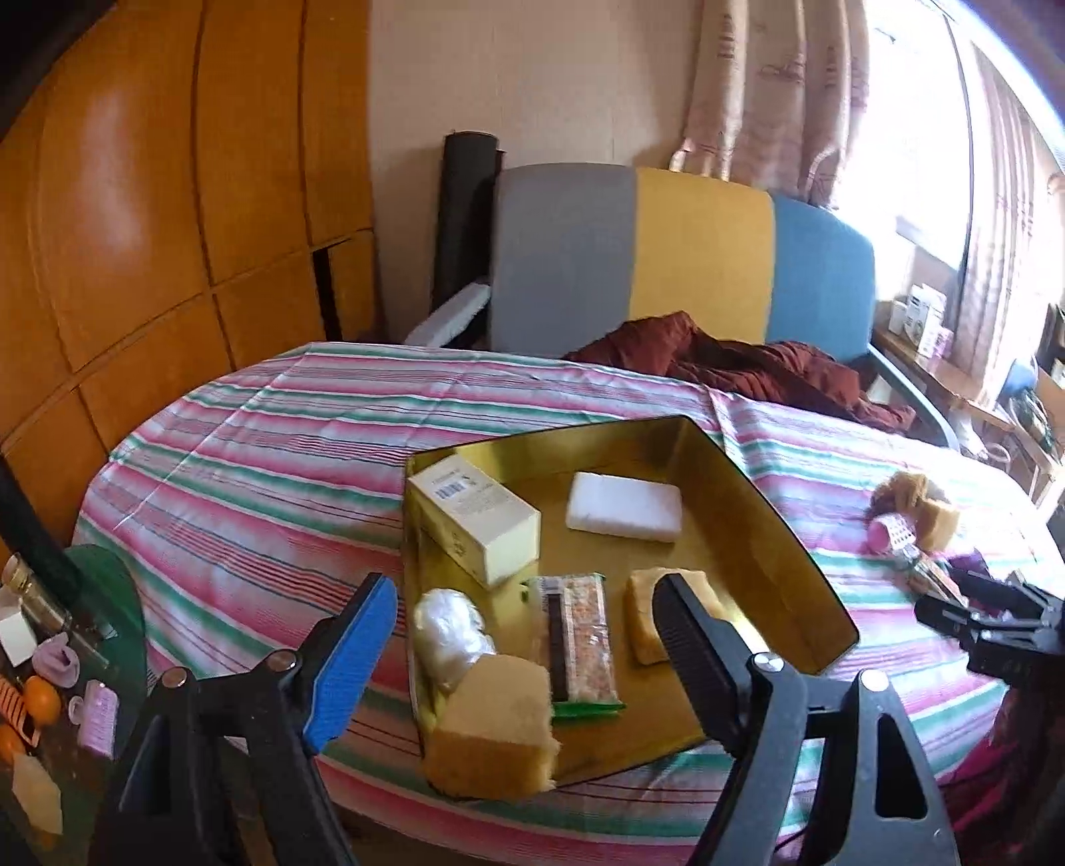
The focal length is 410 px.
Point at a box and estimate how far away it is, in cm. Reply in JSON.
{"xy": [490, 530], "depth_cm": 27.6}
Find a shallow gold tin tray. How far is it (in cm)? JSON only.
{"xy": [778, 597], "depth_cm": 27.5}
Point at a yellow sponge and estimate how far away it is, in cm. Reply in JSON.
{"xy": [645, 639], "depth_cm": 23.6}
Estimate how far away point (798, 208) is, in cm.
76.5
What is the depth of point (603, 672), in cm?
21.9
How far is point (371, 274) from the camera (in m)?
1.265
